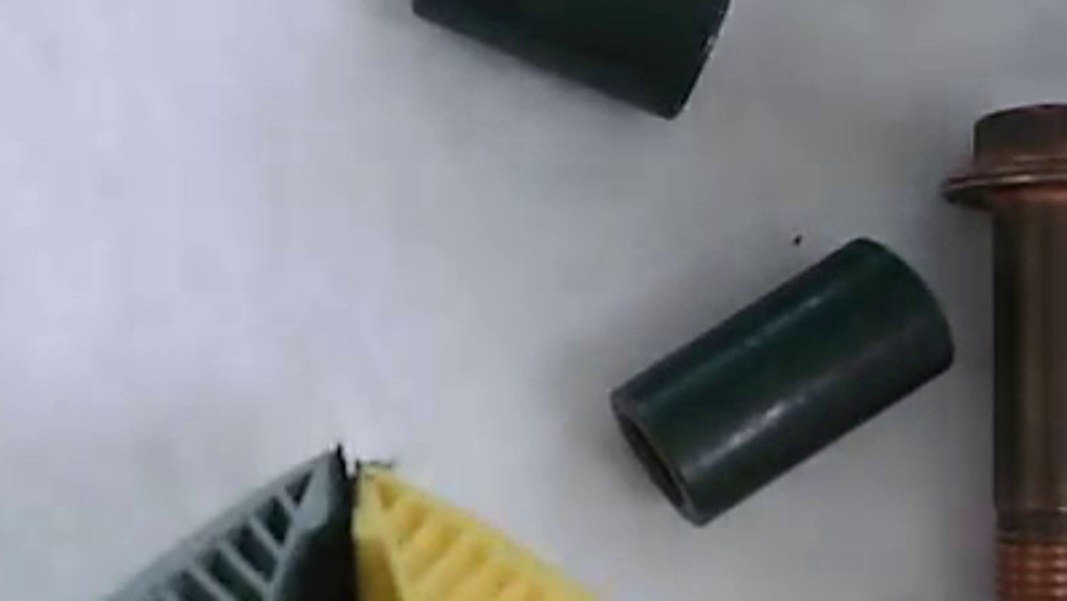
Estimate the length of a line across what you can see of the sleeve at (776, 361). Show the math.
Real size ≈ 1.9 cm
Opposite edges: (743, 309), (829, 445)
Size in the image = √((829 − 743)² + (445 − 309)²) = 161 px
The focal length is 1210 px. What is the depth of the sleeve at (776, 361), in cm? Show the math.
Distance from the camera = focal length × real size / size in the image = 1210 × 1.9 / 161 = 14.3 cm
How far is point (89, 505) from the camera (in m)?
0.159
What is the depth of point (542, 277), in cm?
15.7
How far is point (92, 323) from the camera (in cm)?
16.2
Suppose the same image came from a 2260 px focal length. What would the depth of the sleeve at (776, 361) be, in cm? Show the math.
Distance from the camera = focal length × real size / size in the image = 2260 × 1.9 / 161 = 26.7 cm
